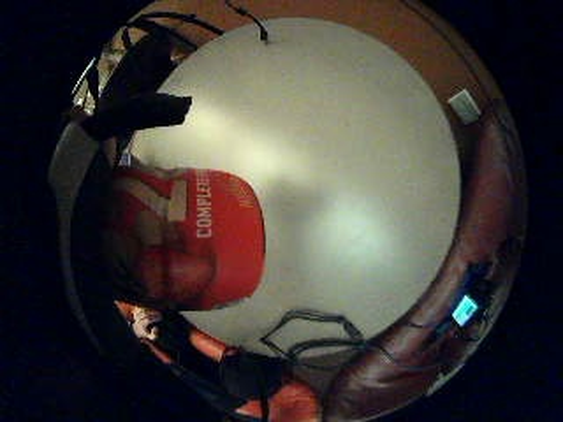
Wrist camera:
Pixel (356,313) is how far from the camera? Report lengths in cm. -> Maybe 17.2 centimeters.
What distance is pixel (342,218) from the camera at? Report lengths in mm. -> I'd estimate 162 millimeters.
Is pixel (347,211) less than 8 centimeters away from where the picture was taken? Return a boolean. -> false
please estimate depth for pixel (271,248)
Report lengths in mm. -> It's 188 millimeters away.
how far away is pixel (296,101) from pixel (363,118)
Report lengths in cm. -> Looks like 9.4 centimeters.
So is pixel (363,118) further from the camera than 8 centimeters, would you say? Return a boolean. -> true
